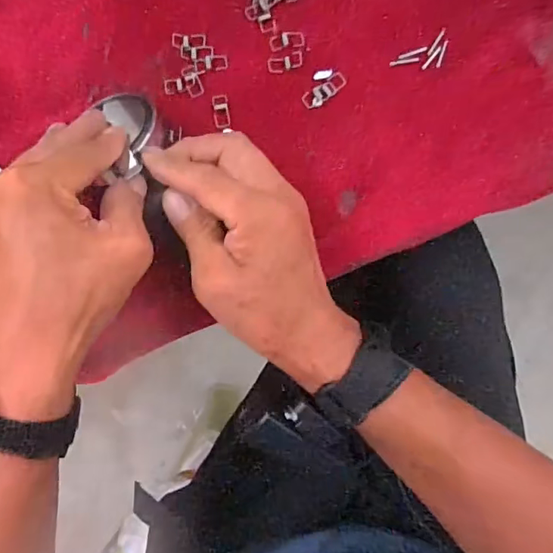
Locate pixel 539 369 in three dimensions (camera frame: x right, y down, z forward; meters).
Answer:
(0.544, 0.190, 1.120)

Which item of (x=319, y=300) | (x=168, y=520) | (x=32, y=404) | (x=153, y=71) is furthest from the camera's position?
(x=168, y=520)

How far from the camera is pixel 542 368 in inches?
44.00

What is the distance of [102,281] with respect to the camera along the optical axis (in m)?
0.232

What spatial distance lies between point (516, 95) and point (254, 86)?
18.3 centimetres

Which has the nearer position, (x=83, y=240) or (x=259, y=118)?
(x=83, y=240)

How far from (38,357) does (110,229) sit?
7.0cm

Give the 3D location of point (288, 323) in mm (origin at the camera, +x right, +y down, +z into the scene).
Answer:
(5, 25, 272)

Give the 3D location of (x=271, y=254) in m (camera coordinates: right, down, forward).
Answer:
(-0.004, -0.012, 0.262)

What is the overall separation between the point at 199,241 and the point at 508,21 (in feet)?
0.893

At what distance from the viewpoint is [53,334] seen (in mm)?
220

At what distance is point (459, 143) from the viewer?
0.354 meters

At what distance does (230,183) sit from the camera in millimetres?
266

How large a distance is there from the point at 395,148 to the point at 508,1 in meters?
0.131

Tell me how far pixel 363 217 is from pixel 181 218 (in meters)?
0.136

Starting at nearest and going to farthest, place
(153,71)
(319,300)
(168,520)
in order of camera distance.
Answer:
(319,300) → (153,71) → (168,520)

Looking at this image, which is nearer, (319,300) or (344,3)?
(319,300)

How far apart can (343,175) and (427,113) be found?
0.240ft

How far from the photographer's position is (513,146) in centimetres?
35.6

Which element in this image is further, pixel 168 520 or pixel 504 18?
pixel 168 520

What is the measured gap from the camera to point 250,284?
0.267 metres

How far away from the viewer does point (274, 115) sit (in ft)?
1.123

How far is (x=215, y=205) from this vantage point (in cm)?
26.4
